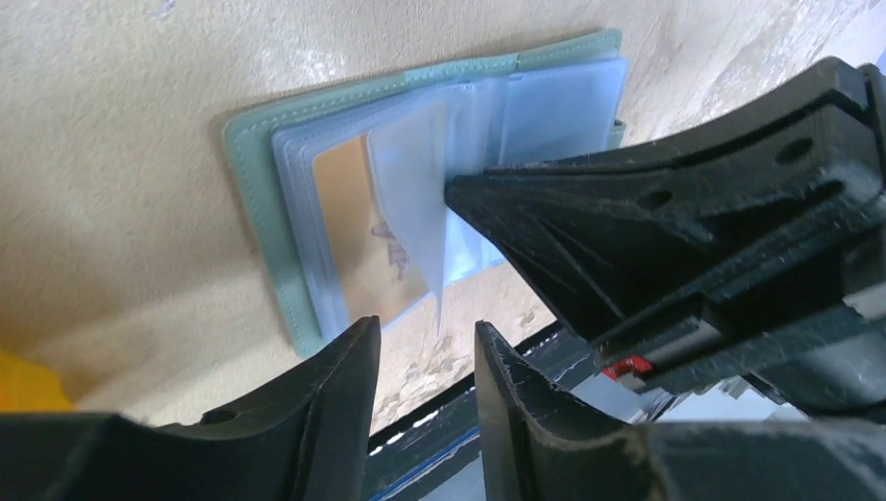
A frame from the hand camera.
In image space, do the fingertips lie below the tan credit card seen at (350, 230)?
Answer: Yes.
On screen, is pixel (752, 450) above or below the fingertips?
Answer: In the image, pixel (752, 450) is below the fingertips.
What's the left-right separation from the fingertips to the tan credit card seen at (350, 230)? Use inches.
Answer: That's 1 inch to the left.
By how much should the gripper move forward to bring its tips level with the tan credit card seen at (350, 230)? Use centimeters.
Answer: 3 centimeters forward.
